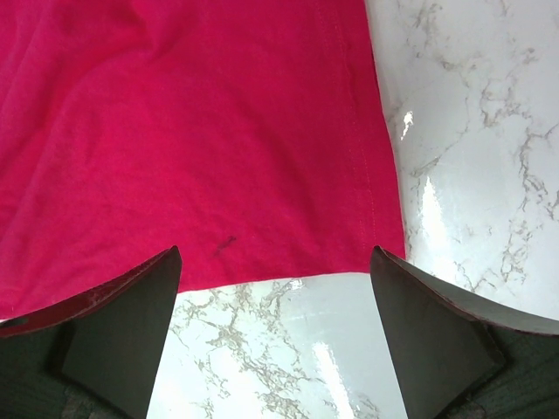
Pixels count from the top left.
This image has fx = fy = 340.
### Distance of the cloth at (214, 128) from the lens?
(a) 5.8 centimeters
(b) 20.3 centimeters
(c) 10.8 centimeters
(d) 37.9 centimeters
b

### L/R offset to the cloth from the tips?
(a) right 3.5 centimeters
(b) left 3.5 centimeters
b

